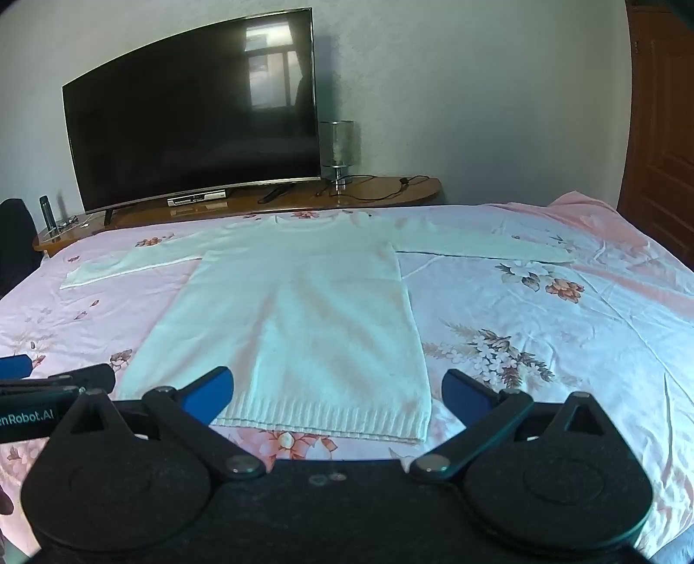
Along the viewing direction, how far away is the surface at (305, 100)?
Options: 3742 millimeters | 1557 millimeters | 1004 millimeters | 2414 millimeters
1004 millimeters

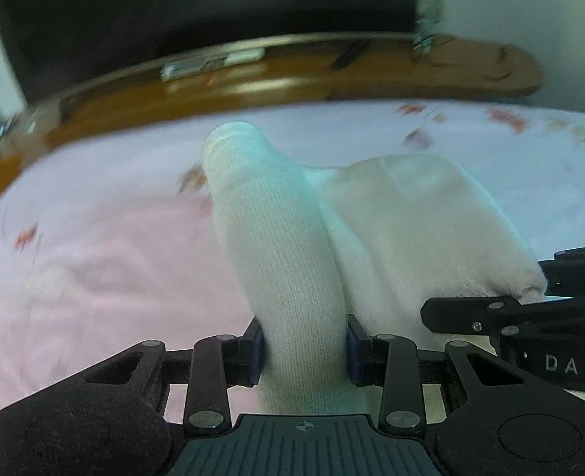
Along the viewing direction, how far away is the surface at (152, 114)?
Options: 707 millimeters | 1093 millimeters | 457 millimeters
707 millimeters

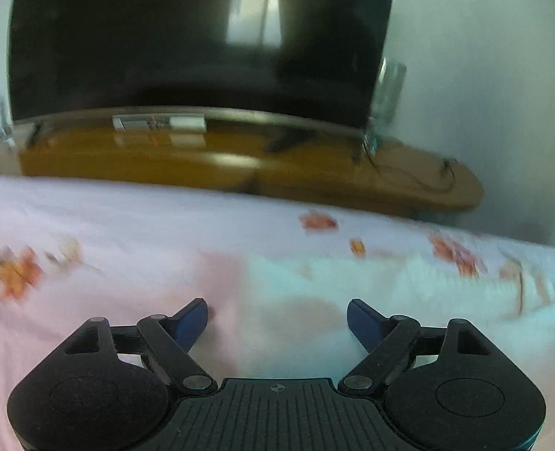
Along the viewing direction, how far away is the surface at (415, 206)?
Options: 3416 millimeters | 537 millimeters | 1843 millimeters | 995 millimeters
537 millimeters

